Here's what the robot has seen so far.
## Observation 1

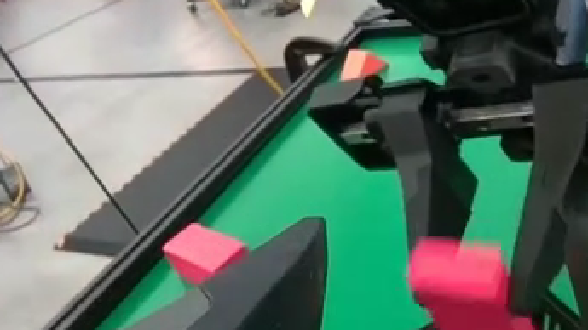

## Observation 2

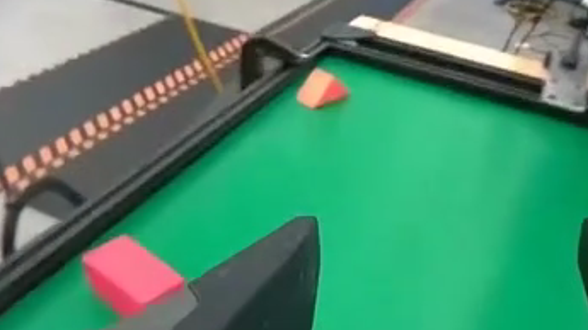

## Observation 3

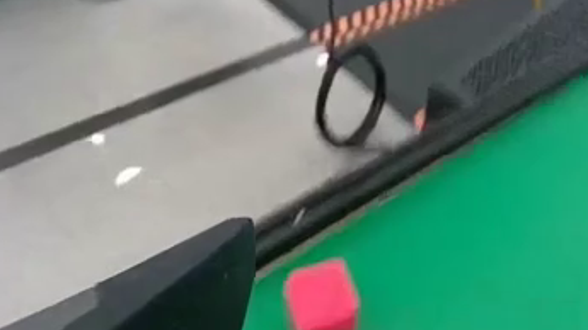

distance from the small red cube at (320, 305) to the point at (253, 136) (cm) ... 134.3
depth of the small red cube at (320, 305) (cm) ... 28.2
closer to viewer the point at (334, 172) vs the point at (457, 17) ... point at (334, 172)
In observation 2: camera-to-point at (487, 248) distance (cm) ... 43.2
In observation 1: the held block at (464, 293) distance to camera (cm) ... 17.5
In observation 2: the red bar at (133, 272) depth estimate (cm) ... 37.2
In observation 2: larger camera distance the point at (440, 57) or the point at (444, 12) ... point at (444, 12)
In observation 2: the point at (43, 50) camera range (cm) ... 261.9
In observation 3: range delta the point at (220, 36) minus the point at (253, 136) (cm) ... 35.2
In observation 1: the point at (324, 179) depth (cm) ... 48.6
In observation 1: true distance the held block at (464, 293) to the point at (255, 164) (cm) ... 38.3
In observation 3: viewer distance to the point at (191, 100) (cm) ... 172.9
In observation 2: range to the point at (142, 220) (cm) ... 45.6
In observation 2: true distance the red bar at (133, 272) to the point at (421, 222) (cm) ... 22.5
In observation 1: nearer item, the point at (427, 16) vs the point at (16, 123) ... point at (427, 16)
